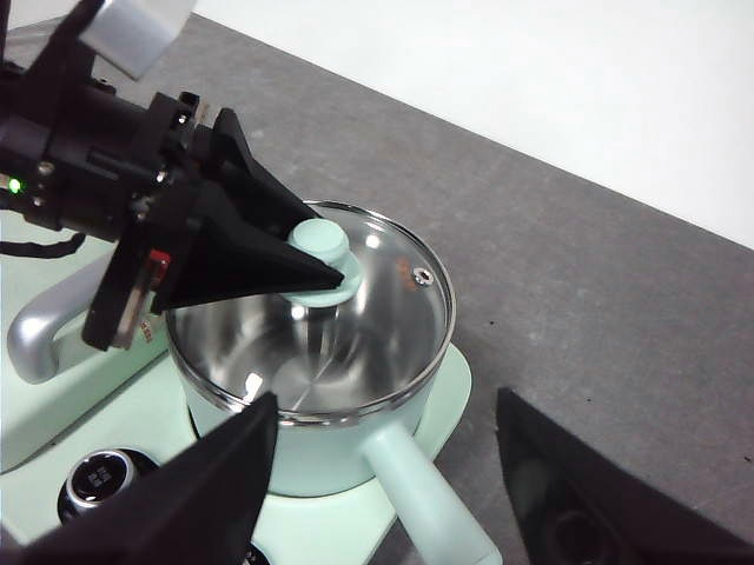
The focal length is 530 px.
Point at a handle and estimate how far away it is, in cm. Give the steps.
Position in the image: (443, 530)
Edge pixels: (403, 524), (450, 489)
Size in the image = sqrt((450 - 403)^2 + (524 - 489)^2) = 59 px
Physical size: about 2.8 cm
Distance from the camera = focal length * physical size / size in the image = 530 * 2.8 / 59 = 25.2 cm
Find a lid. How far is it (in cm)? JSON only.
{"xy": [325, 381], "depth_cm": 32.6}
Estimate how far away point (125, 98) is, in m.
0.681
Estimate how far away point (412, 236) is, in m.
0.339
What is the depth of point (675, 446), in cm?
42.4
